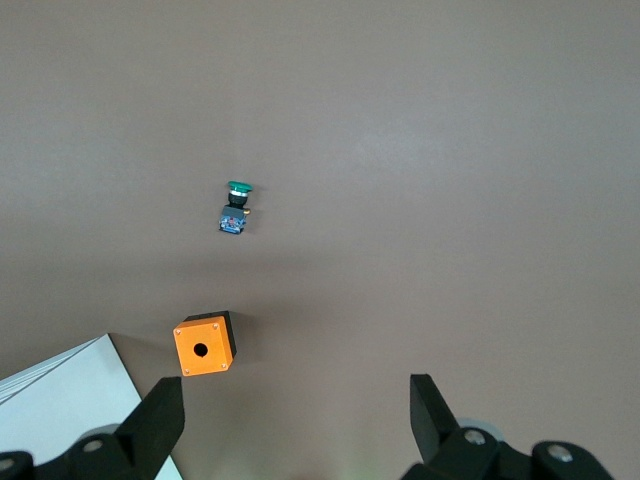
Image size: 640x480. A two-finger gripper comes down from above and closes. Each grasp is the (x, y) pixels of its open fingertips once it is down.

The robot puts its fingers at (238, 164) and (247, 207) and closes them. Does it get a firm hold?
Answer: No

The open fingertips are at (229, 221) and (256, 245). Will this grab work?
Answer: No

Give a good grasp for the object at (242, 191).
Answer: [[221, 203], [256, 213]]

